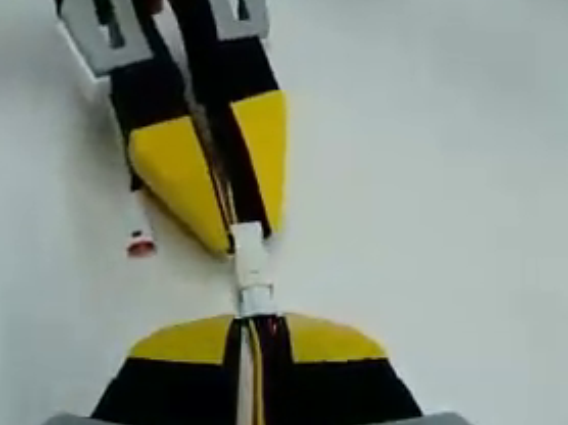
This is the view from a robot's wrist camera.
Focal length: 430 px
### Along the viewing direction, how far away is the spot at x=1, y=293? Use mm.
134 millimetres

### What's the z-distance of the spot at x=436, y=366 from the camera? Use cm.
14.0 centimetres

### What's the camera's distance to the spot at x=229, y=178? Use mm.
155 millimetres

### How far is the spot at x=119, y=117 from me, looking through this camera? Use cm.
13.1 centimetres

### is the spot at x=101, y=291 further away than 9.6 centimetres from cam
Yes

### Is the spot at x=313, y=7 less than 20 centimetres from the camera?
No

